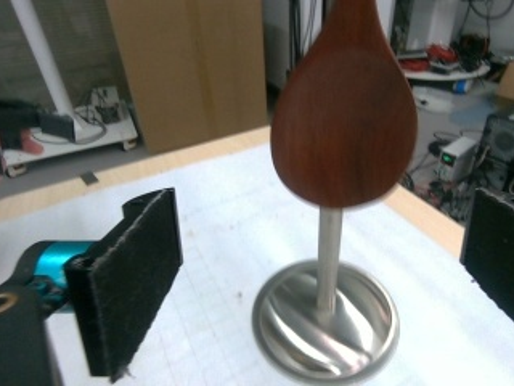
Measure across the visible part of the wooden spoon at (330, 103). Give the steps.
Actual span ≈ 6.2 cm
Endpoints: (278, 103), (413, 103)
Apparent span = 413 - 278 = 135 px
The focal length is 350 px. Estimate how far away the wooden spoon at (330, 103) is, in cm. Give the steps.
Distance = focal length · actual span / apparent span = 350 · 6.2 / 135 = 16.1 cm
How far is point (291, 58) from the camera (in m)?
2.046
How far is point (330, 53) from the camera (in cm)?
14.7
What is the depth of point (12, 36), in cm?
205.1
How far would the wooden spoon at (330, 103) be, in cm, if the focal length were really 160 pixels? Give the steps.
Distance = focal length · actual span / apparent span = 160 · 6.2 / 135 = 7.3 cm
